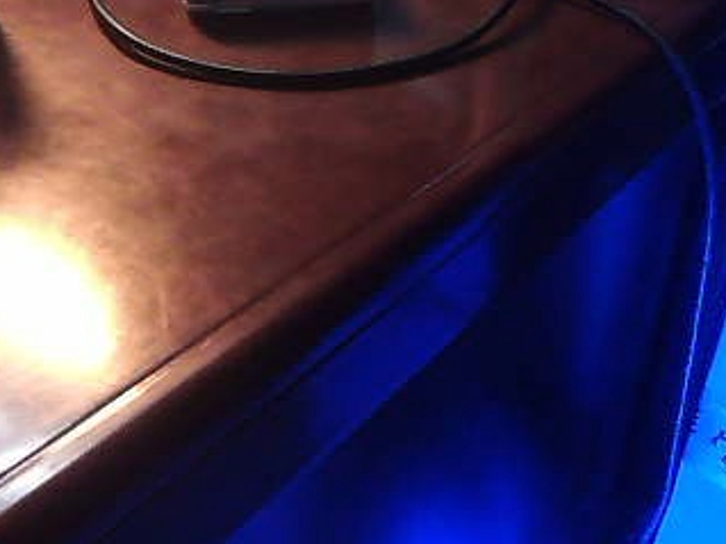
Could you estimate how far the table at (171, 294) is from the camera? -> 29.3 centimeters.
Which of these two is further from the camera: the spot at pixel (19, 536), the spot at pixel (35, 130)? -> The spot at pixel (35, 130).
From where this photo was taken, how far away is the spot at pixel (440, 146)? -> 35.9 centimeters.
